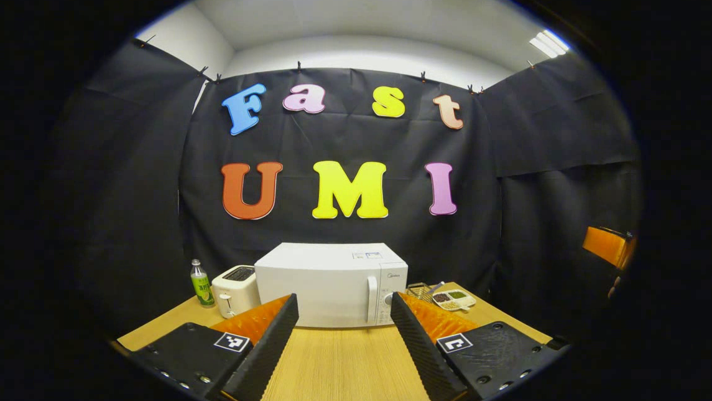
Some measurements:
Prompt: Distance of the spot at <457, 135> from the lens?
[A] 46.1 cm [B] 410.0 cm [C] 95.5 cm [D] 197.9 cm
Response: [C]

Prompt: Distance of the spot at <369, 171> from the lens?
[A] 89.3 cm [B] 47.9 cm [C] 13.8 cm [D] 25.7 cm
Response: [A]

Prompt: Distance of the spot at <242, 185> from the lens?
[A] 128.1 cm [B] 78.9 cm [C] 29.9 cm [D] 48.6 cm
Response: [B]

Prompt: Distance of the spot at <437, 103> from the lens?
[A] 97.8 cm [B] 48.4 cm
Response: [A]

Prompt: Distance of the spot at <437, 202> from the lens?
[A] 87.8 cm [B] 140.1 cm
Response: [A]

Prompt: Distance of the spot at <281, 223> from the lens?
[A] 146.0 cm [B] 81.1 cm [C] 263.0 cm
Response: [B]

